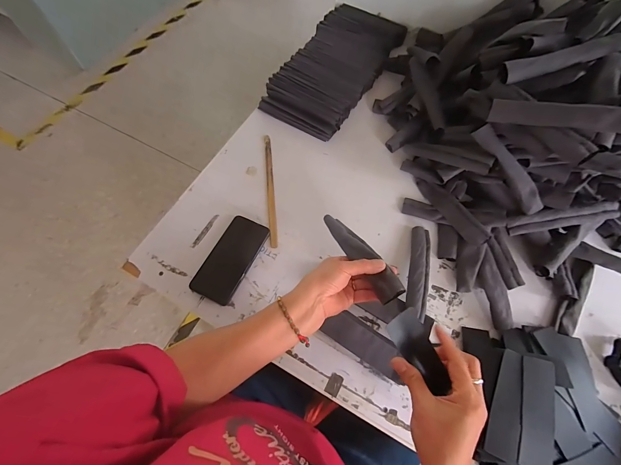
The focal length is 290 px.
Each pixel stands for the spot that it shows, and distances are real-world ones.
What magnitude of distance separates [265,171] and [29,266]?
4.664 ft

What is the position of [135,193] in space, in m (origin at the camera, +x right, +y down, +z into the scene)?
(-0.888, -0.199, 1.488)

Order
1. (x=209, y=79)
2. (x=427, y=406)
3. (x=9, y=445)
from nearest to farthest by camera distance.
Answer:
1. (x=9, y=445)
2. (x=427, y=406)
3. (x=209, y=79)

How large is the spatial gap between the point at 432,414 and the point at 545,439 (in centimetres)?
26.8

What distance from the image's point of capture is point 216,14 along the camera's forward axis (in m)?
2.06

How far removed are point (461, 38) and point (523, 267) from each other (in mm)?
480

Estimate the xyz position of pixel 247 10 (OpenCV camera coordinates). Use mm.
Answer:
(-463, -1628, 2150)

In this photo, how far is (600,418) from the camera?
0.45 meters

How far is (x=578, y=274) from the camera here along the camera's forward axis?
1.822ft

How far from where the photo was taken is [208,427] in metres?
0.28

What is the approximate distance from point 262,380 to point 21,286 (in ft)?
4.75

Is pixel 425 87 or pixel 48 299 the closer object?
pixel 425 87

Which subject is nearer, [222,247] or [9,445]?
[9,445]

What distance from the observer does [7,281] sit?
1316 millimetres

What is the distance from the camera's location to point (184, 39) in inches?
77.07

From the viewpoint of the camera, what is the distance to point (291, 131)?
68.1cm

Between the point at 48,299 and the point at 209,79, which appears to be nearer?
the point at 48,299

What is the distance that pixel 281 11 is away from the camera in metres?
2.26

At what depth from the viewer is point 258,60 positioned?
2.02 m

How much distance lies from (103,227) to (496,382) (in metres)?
1.65

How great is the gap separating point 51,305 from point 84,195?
534 millimetres

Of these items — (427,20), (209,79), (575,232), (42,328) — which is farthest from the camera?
(209,79)

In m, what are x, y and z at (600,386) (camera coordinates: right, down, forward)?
(0.494, 0.263, 0.499)
